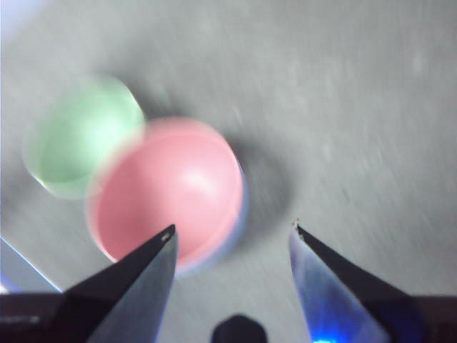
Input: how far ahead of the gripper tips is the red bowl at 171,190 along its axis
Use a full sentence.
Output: Measured along the approach axis, the fingertips are short of the red bowl at 171,190 by 23.8 cm.
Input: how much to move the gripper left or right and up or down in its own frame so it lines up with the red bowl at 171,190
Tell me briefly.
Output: You'd move 7.5 cm left and 9.0 cm down.
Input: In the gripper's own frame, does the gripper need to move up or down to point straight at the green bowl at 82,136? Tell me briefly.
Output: It's down in the gripper's frame.
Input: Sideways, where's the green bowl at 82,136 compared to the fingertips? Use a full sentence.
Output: The horizontal offset in the image from the tool tip to the green bowl at 82,136 is 21.1 cm left.
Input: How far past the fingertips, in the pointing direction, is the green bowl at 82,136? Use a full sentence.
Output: For the fingertips to be even with the green bowl at 82,136, the arm must advance 32.3 cm.
